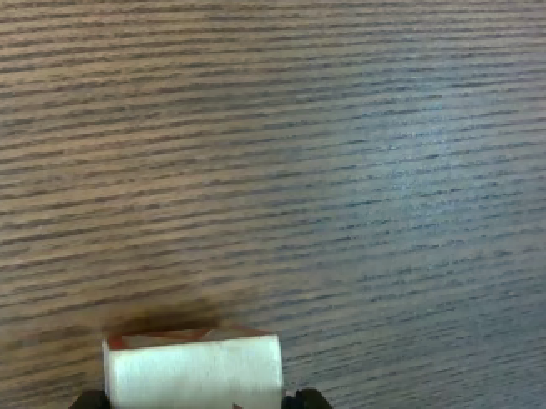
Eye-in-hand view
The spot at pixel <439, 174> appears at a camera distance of 0.147 m.
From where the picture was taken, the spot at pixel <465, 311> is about 0.155 m away.
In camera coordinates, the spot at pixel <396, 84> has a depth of 0.139 m.
